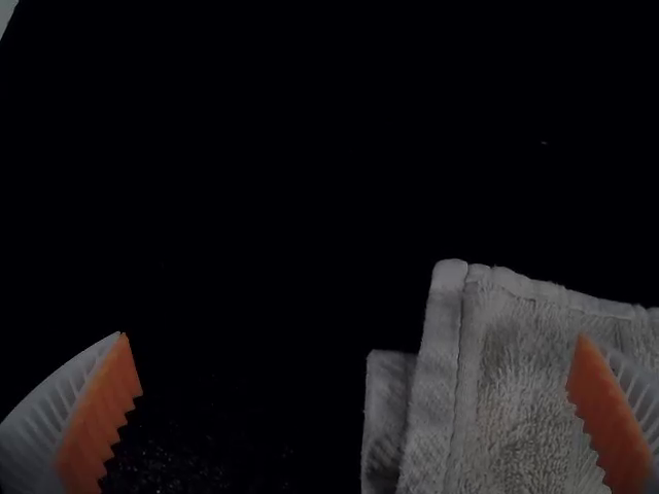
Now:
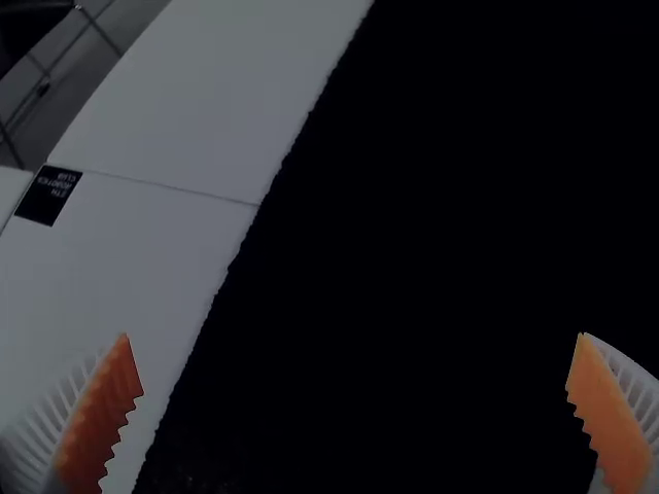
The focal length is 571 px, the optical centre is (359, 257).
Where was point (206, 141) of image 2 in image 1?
out of view
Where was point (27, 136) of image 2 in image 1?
out of view
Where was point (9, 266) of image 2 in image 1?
out of view
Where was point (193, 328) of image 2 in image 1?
out of view
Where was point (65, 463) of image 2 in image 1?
on the gripper
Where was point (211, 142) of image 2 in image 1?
out of view
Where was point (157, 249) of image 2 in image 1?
out of view
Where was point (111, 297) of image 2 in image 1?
out of view
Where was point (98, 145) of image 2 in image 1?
out of view
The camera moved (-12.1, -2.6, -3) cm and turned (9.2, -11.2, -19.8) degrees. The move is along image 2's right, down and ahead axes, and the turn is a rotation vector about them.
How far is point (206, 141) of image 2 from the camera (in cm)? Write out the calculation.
Same point in image 1: out of view, so can't triangulate
Depth by eye ≈ 36.7 cm
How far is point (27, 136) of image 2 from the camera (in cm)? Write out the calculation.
Same point in image 1: out of view, so can't triangulate
Depth by eye ≈ 156.5 cm
